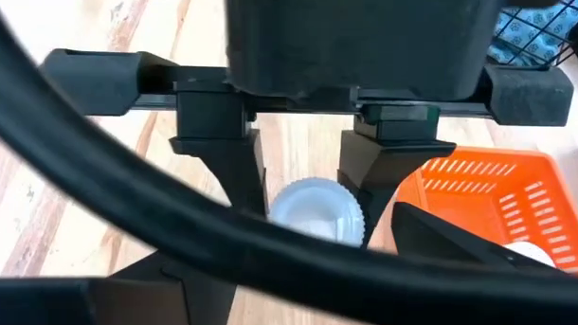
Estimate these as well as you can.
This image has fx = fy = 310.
the surface at (x=19, y=7) vs the surface at (x=339, y=194), which is further away
a) the surface at (x=19, y=7)
b) the surface at (x=339, y=194)
Answer:
a)
Is the surface at (x=200, y=82) nearer the camera than the surface at (x=66, y=215), or is it the reverse?
a) the surface at (x=66, y=215)
b) the surface at (x=200, y=82)
Answer:
b)
From where this photo was taken, how far away is the surface at (x=429, y=24)?
a) 22.7 cm
b) 4.8 cm
c) 10.5 cm
d) 49.3 cm
Answer:
b)
What's the as-the-crow-flies distance from the surface at (x=339, y=194) to the surface at (x=429, y=24)?
a) 11.6 cm
b) 6.4 cm
Answer:
b)
Given the surface at (x=140, y=57) and the surface at (x=509, y=254), return the one farther from the camera.
a) the surface at (x=509, y=254)
b) the surface at (x=140, y=57)
Answer:
b)
